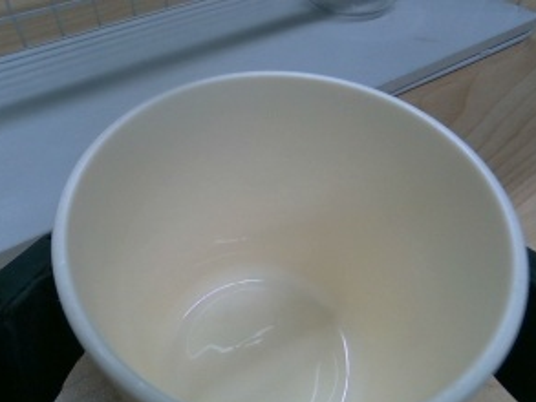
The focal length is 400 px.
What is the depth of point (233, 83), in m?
0.094
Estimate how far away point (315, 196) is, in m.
0.114
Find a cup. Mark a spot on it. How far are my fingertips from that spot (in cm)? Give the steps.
Where the fingertips would meet: at (262, 245), depth: about 11.4 cm
Cup: at (291, 262), depth: about 13.6 cm
Forward = object depth - fingertip depth = 13.6 - 11.4 = 2.2 cm
Right of the fingertips: about 1.2 cm
Down from the fingertips: about 0.7 cm
Distance = sqrt(forward^2 + right^2 + down^2) = sqrt(2.2^2 + 1.2^2 + 0.7^2) = 2.6 cm
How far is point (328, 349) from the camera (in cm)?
12.2
